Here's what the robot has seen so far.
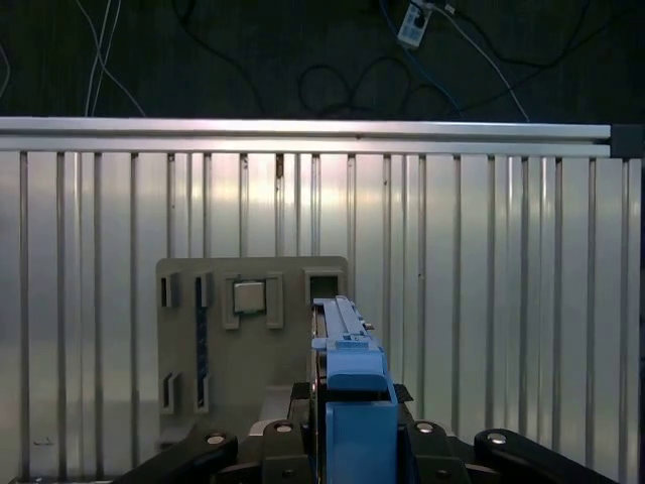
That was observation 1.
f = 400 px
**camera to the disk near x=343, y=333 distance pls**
158 mm

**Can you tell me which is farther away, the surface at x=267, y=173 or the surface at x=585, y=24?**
the surface at x=585, y=24

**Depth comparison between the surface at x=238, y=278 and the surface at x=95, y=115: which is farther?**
the surface at x=95, y=115

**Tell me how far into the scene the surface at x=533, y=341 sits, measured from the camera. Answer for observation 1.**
455 mm

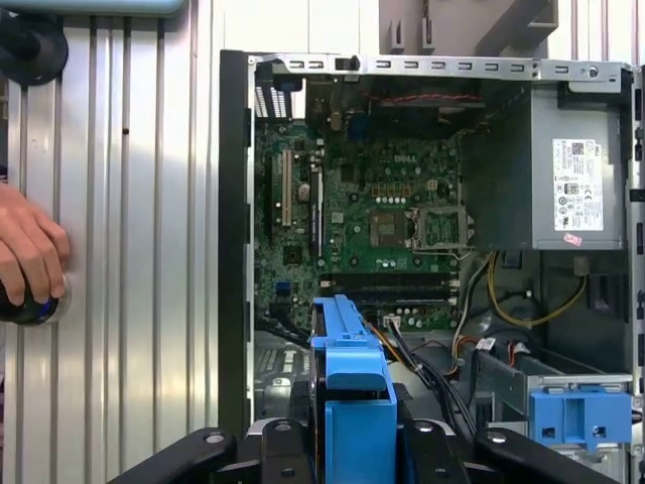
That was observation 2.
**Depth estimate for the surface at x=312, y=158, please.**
457 mm

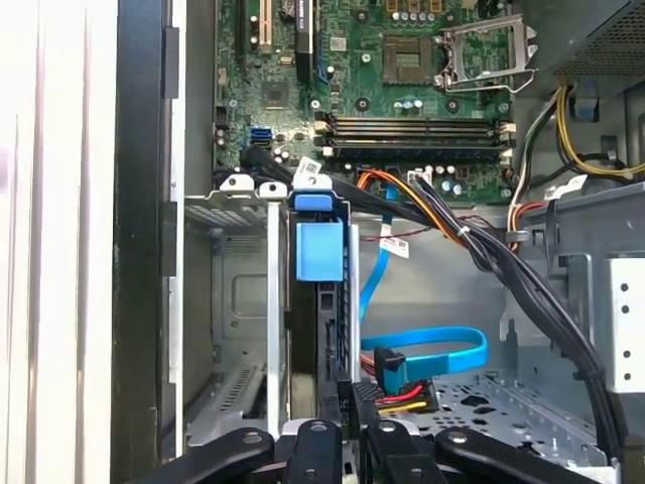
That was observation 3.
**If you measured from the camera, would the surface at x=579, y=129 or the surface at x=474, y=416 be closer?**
the surface at x=474, y=416

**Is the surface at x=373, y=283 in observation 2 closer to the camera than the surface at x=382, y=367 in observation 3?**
no

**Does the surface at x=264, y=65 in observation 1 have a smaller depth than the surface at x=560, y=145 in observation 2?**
no

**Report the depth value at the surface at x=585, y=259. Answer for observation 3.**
243 mm

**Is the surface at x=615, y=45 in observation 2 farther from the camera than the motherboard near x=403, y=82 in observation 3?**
yes

